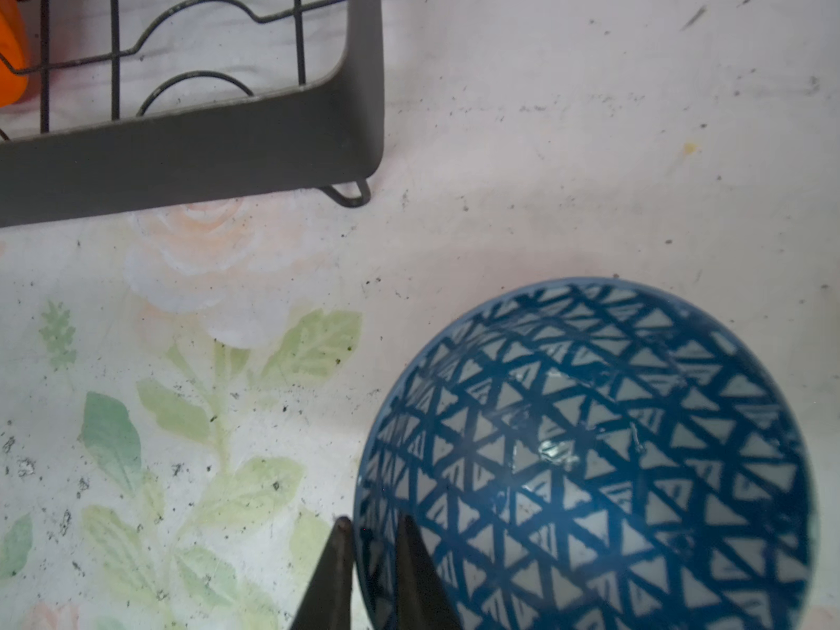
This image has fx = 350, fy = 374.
If the fingertips moved straight toward the dark blue bowl at (588, 463) and could travel 20 centimetres, would they reach it?
yes
To reach the dark blue bowl at (588, 463), which way would the dish rack at (153, 159) need to slide across the image, right or left?
right
Is the dark blue bowl at (588, 463) located up or down from the dish rack at (153, 159), as seen in the picture?
down
Would a 3 centimetres advance along the gripper axis leave the fingertips short of the level of the dish rack at (153, 159)?
yes
